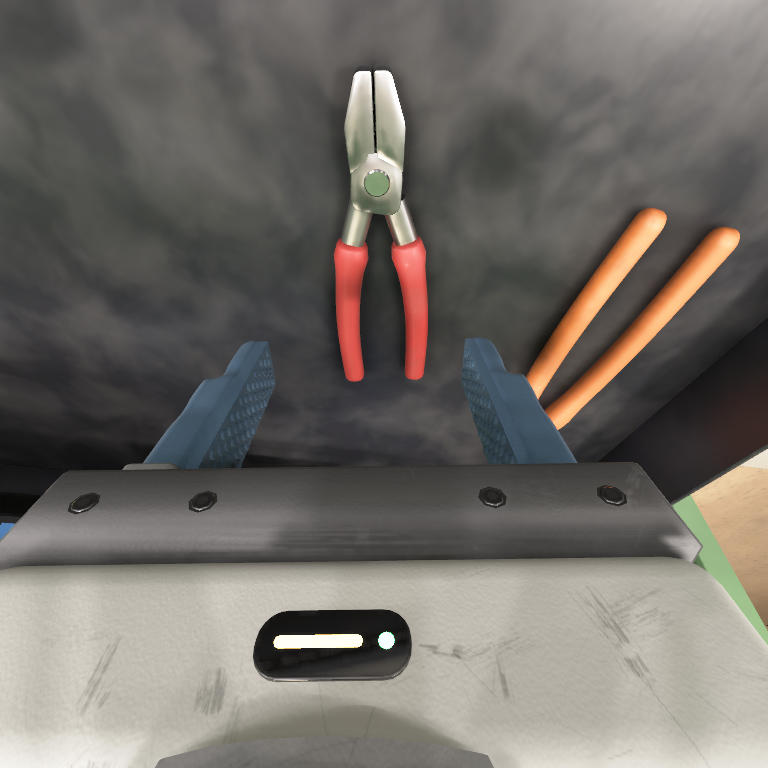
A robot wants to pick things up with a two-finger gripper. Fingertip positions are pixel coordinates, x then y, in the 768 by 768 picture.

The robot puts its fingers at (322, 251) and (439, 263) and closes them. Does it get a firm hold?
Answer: Yes

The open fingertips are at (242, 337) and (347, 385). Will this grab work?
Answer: No

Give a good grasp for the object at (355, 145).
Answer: [[314, 264], [446, 258]]

